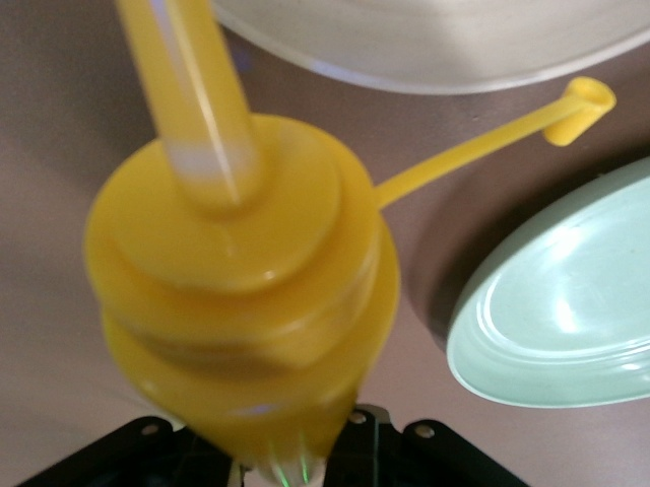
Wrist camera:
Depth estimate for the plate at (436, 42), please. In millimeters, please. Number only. 106
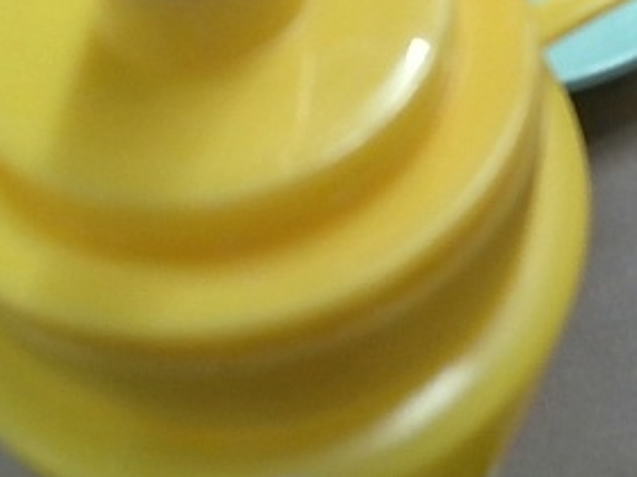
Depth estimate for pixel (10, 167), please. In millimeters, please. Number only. 58
